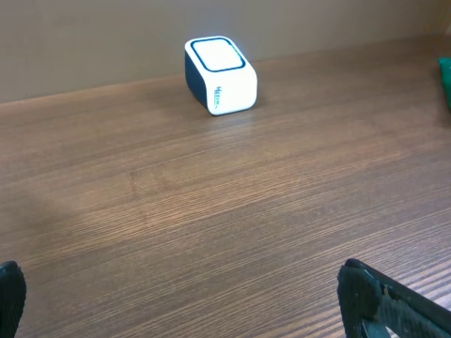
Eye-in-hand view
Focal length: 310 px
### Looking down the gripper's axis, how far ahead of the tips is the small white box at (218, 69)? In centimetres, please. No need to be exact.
42 cm

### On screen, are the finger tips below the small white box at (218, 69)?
Yes

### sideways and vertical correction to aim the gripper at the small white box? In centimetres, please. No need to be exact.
Right by 5 cm, up by 0 cm

